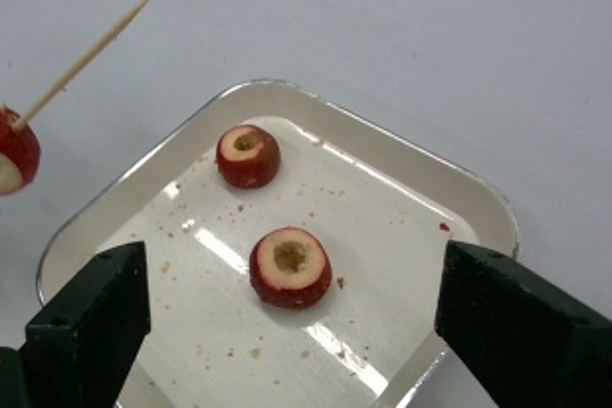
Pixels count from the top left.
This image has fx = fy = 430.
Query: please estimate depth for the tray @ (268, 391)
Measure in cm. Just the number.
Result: 15.3
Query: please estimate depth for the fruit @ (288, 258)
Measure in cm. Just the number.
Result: 16.2
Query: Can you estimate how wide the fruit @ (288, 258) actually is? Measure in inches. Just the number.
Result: 1.1
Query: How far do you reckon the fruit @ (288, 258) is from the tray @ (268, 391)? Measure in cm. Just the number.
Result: 4.8
